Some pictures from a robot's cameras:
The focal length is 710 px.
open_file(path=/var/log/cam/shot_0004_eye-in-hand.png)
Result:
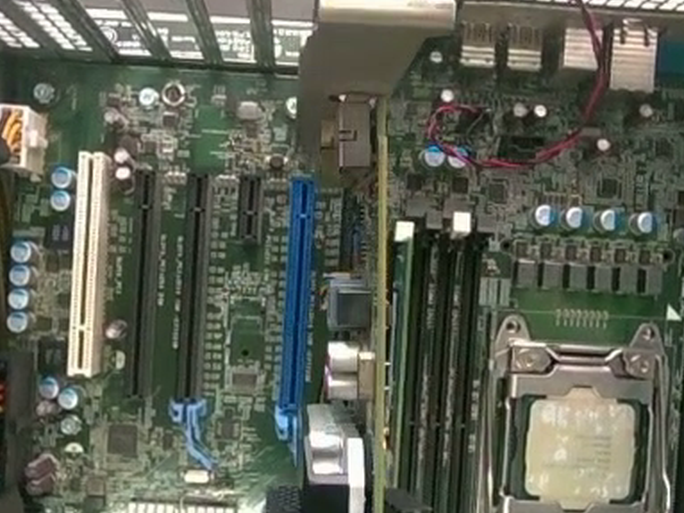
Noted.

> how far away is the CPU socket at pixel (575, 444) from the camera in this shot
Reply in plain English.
The camera is separated from the CPU socket at pixel (575, 444) by 28.1 centimetres.
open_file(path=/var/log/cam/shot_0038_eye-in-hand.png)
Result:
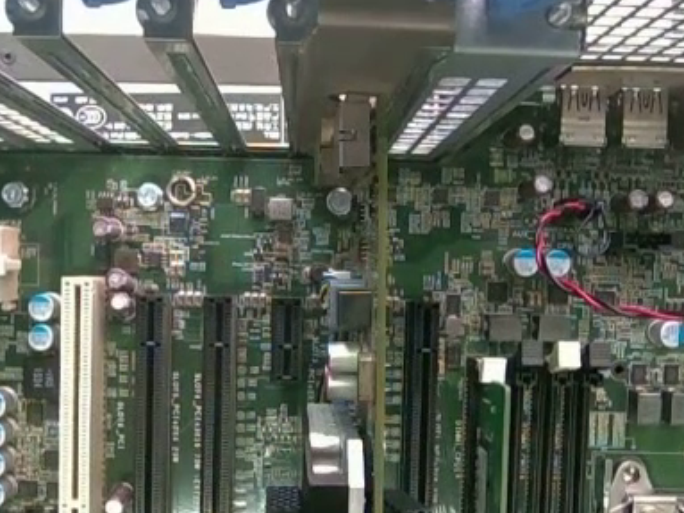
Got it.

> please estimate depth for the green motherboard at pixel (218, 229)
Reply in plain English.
The camera is separated from the green motherboard at pixel (218, 229) by 21.6 centimetres.
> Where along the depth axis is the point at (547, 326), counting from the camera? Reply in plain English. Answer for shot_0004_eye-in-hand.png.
From where the picture was taken, the point at (547, 326) is about 28.8 centimetres away.
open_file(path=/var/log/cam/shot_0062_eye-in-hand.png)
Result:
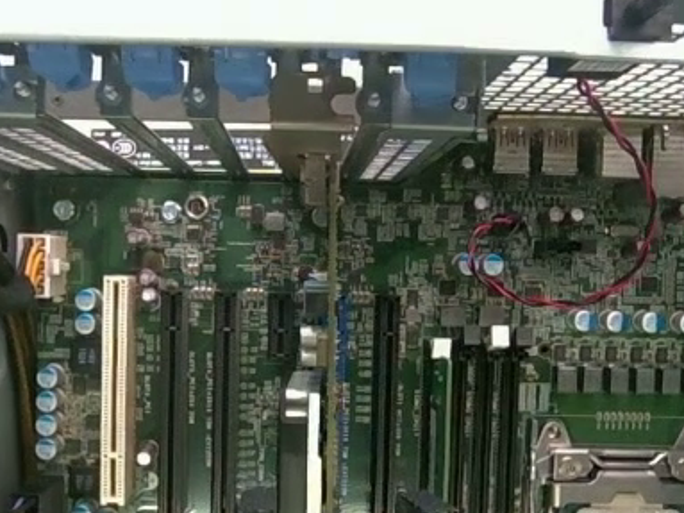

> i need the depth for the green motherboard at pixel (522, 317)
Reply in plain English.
The distance from the camera to the green motherboard at pixel (522, 317) comes out to 27.8 centimetres.
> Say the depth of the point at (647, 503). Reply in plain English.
The range from the camera to the point at (647, 503) is 27.5 centimetres.
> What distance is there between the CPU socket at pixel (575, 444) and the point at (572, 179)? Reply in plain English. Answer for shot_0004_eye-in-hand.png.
The CPU socket at pixel (575, 444) and the point at (572, 179) are 10.6 centimetres apart.
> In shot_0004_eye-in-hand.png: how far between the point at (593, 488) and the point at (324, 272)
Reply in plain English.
The straight-line distance between the point at (593, 488) and the point at (324, 272) is 13.9 centimetres.
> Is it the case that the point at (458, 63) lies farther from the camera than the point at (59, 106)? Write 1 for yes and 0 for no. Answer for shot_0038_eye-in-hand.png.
0
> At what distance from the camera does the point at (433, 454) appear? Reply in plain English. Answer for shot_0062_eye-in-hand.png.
From the lens, the point at (433, 454) is about 27.3 centimetres away.
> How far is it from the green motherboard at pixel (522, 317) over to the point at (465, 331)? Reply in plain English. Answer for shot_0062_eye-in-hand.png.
The distance from the green motherboard at pixel (522, 317) to the point at (465, 331) is 3.2 centimetres.
